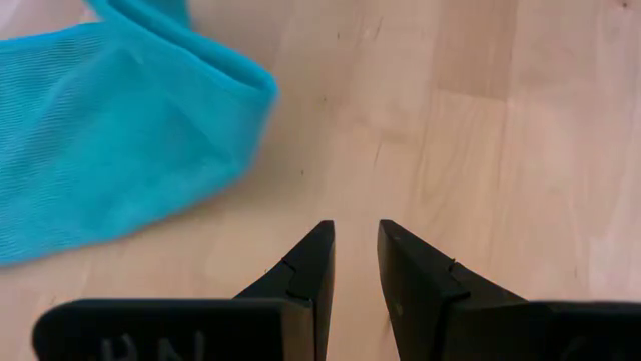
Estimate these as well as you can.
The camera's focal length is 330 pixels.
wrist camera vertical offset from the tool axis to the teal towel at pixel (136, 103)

up by 3.5 centimetres

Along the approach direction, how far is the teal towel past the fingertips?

roughly 9.6 centimetres

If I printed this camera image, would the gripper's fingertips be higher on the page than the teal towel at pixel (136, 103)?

no

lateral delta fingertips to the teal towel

left by 12.0 centimetres

